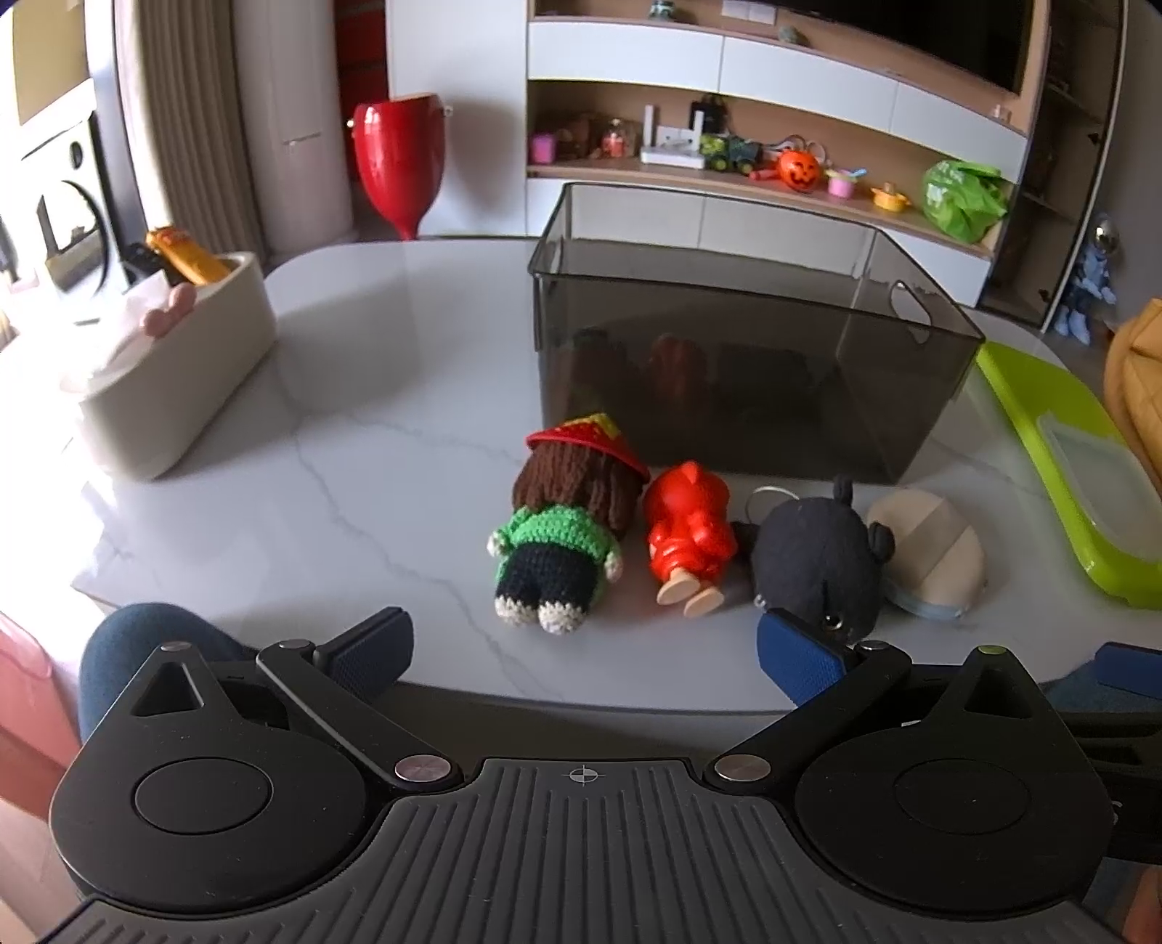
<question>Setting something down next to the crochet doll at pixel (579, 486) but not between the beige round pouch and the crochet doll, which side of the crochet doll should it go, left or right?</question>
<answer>Left</answer>
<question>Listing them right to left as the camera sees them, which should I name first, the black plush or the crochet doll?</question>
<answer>The black plush</answer>
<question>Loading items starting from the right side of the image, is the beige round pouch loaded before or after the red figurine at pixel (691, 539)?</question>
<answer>Before</answer>
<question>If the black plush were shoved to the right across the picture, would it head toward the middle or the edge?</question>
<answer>The edge</answer>
